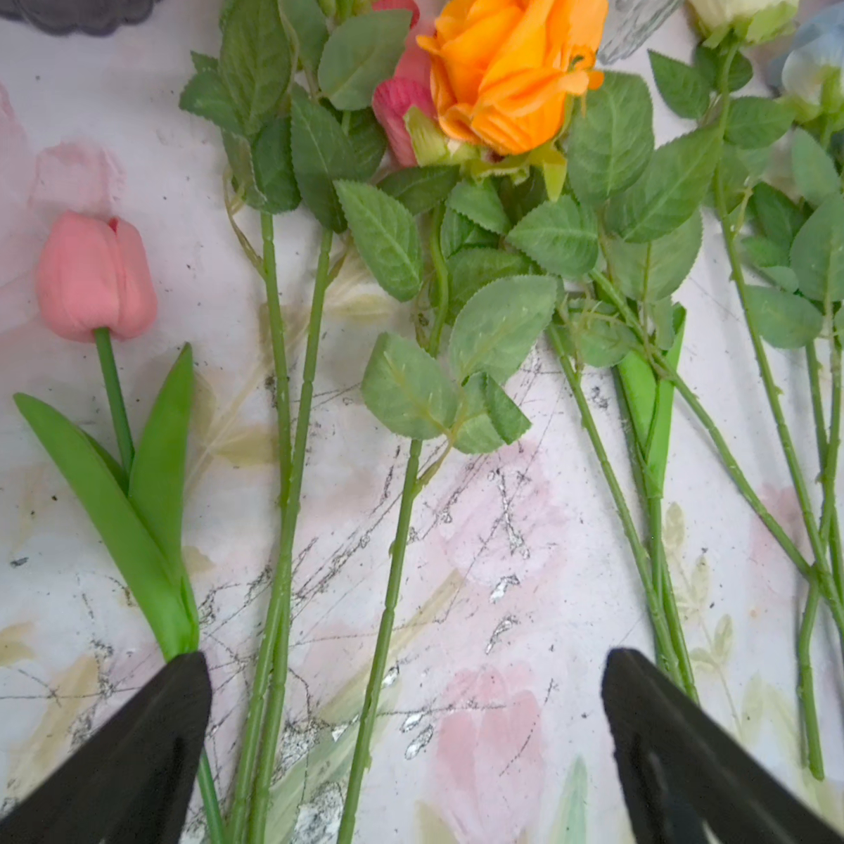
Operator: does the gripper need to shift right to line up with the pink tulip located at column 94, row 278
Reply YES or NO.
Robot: NO
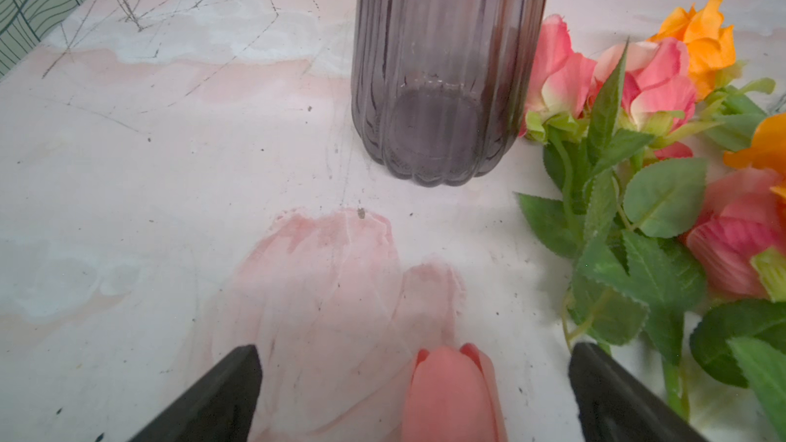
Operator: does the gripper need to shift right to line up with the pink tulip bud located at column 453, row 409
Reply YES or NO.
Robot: YES
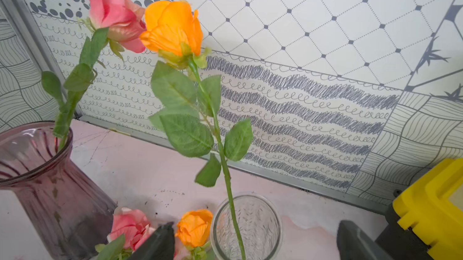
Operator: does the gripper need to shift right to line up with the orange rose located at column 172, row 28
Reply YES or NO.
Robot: NO
